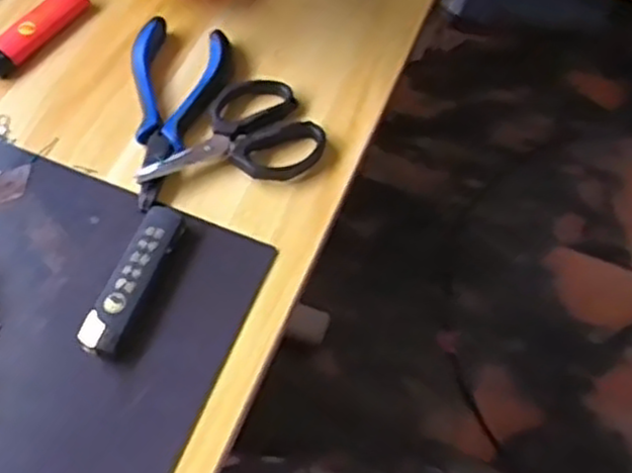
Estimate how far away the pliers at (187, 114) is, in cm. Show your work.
Edges: (230, 43), (138, 199)
Physical span across the view ≈ 9.9 cm
Span in the image = √((230 − 138)² + (199 − 43)²) = 181 px
Focal length ≈ 770 px
Distance from the camera = focal length × physical span / span in the image = 770 × 9.9 / 181 = 42.1 cm
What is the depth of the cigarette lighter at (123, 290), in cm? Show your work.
Edges: (173, 208), (91, 351)
Physical span across the view ≈ 7.8 cm
Span in the image = √((173 − 91)² + (351 − 208)²) = 165 px
Distance from the camera = focal length × physical span / span in the image = 770 × 7.8 / 165 = 36.4 cm
